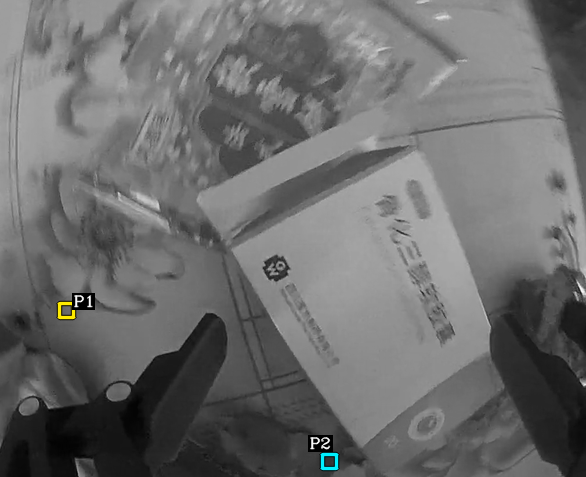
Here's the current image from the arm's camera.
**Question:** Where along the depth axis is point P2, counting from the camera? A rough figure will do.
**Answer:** 152mm

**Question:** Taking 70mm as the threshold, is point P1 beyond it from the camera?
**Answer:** Yes

